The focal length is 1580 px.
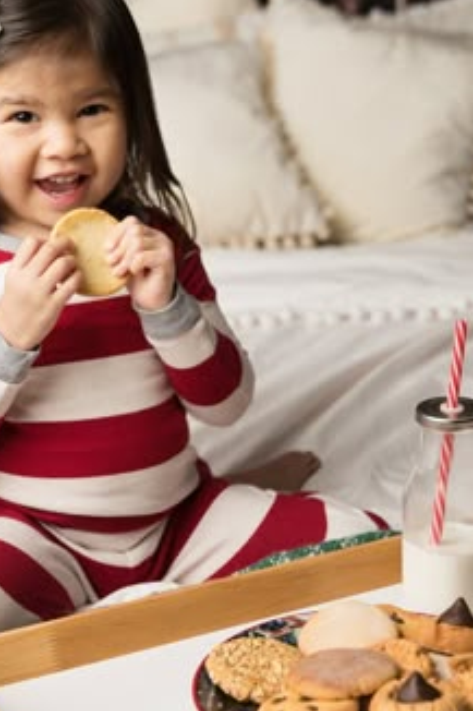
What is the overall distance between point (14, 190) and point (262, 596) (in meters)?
0.46

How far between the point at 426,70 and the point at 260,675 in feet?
6.19

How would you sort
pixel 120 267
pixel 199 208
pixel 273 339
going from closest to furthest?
1. pixel 120 267
2. pixel 273 339
3. pixel 199 208

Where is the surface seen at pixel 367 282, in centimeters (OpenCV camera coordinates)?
(19, -11, 234)

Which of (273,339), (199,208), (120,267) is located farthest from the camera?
(199,208)

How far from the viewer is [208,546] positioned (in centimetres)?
155

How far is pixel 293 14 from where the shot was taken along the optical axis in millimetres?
2863

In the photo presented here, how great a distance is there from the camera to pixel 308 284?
2.33 metres

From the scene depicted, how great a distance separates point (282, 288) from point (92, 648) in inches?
46.2

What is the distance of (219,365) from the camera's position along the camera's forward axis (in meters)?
1.50

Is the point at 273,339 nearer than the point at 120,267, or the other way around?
the point at 120,267

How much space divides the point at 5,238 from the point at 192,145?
1.10m

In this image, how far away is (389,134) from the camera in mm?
2730

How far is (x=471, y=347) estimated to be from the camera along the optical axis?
2.14 meters

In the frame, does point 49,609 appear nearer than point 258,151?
Yes

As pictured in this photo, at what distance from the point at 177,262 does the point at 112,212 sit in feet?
0.27

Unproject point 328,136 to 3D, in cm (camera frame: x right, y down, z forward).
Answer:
(16, -38, 275)

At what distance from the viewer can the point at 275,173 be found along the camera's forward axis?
8.62 feet

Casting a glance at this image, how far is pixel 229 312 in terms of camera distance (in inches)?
87.7

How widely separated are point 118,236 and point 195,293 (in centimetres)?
23

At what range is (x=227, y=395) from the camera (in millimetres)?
1532

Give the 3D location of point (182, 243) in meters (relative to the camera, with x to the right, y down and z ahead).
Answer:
(-0.06, -0.11, 1.60)

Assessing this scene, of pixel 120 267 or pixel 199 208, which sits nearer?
pixel 120 267
